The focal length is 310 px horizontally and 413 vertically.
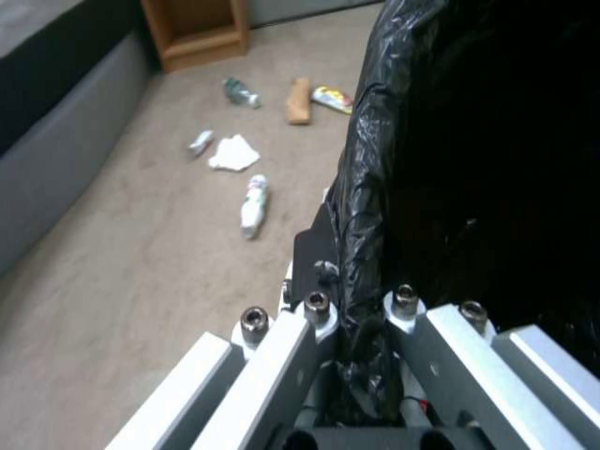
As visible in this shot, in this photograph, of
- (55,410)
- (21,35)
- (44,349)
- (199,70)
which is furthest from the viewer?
(199,70)

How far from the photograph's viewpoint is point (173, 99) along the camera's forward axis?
1.245 meters

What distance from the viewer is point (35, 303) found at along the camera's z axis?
691 millimetres

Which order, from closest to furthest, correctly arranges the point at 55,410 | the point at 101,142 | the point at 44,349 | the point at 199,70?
the point at 55,410 < the point at 44,349 < the point at 101,142 < the point at 199,70

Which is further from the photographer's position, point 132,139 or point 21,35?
point 132,139

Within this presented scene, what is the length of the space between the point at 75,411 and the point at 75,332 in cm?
14.5

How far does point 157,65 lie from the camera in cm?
143.9

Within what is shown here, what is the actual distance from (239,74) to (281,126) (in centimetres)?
43.5

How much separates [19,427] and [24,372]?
0.308ft

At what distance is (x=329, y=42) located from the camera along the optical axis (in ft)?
4.448

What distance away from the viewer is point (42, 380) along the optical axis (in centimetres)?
57.1

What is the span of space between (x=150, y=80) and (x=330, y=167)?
1.017 m

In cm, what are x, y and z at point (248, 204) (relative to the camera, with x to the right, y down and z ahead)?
(-11.4, -4.2, 70.7)

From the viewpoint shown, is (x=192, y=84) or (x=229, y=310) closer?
(x=229, y=310)

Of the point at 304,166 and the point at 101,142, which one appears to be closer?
the point at 304,166

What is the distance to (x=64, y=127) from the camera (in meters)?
0.851

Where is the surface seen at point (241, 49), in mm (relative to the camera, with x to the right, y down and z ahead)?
(-262, -624, 1412)

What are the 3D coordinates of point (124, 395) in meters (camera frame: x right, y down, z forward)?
(-0.302, 0.219, 0.528)

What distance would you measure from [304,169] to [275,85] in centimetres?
46.3

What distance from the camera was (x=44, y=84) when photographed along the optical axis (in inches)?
31.77

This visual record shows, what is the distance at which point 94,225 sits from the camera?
2.727ft

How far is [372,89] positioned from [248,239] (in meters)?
0.609

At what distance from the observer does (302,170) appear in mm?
832
